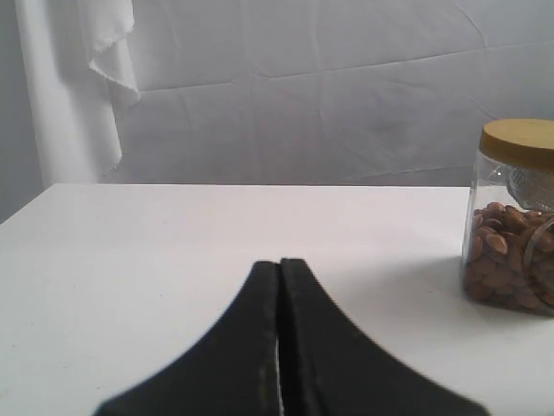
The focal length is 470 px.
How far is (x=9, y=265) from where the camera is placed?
516 millimetres

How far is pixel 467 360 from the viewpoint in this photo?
0.372m

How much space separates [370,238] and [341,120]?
434 millimetres

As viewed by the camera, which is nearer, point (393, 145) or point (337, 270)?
point (337, 270)

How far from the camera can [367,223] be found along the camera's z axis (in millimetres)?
565

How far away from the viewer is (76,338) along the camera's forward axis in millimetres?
412

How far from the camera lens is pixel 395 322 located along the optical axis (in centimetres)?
41.1

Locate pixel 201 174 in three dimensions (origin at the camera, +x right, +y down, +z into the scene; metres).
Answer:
(-0.153, -0.069, 0.944)

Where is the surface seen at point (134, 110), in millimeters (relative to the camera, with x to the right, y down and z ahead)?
(-267, -182, 868)

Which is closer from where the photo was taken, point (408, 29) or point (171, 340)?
point (171, 340)

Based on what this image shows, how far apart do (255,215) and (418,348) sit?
0.907 feet

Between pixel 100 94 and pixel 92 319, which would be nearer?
pixel 92 319

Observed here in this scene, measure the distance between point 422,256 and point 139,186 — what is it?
0.411 meters

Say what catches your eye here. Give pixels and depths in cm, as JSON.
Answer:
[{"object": "nut jar", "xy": [524, 238], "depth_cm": 37.7}]

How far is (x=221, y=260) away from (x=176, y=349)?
0.425ft

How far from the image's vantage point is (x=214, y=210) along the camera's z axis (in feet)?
2.021

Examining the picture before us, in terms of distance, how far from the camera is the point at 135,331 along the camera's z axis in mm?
416

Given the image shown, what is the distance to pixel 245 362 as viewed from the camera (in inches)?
2.80
